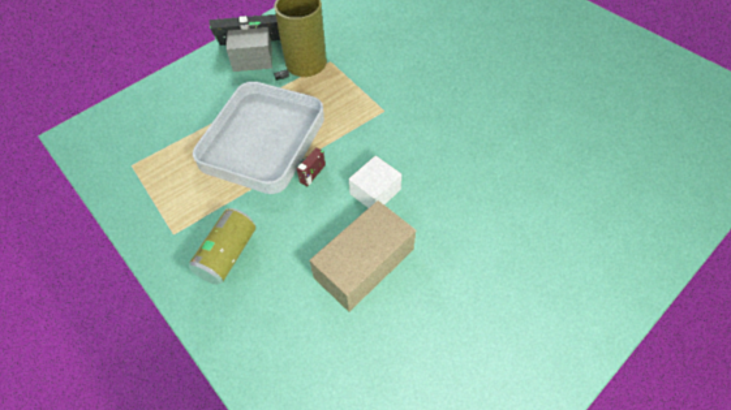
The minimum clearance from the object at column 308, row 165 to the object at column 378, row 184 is 8 centimetres.
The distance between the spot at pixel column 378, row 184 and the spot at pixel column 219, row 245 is 30 centimetres.
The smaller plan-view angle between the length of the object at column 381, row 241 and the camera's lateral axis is 46°.
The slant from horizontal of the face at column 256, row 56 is 90°.
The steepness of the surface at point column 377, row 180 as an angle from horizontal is 0°.
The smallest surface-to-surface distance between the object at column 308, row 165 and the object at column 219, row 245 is 13 centimetres.
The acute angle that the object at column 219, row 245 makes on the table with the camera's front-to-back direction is 24°.
